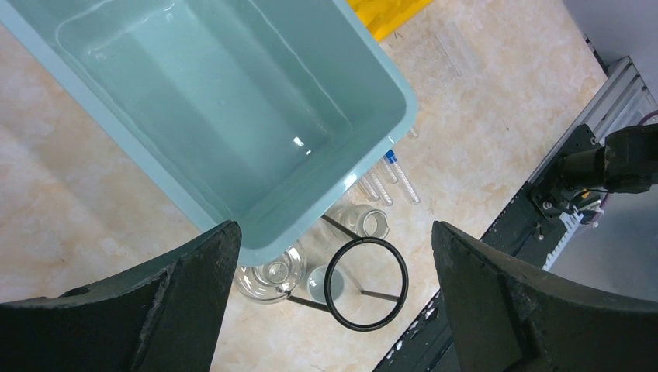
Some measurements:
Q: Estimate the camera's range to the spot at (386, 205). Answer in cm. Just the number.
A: 44.8
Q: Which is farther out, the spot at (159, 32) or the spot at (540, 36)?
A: spot at (540, 36)
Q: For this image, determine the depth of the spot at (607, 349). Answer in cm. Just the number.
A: 5.5
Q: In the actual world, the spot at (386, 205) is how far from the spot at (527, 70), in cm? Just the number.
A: 36.2
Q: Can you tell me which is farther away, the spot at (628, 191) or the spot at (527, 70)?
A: spot at (527, 70)
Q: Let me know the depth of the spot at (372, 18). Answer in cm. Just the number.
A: 39.7
